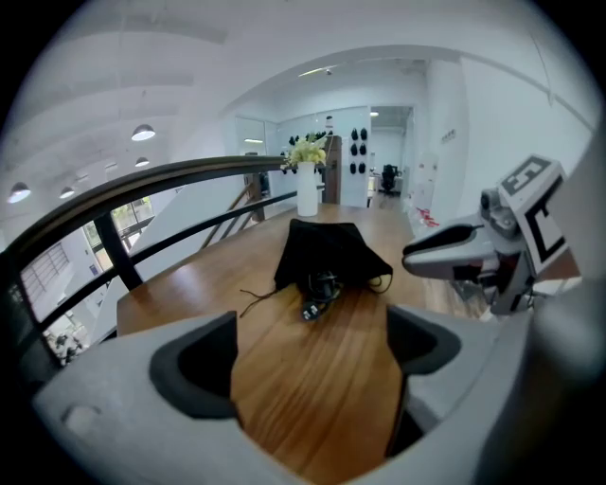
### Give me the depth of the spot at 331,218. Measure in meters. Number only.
0.629

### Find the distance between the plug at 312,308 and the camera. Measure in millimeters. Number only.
194

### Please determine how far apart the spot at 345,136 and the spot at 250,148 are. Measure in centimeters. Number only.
231.7

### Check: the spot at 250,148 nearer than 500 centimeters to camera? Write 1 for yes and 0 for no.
1

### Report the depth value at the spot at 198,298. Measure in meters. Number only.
0.241

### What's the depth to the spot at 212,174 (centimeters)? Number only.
45.4

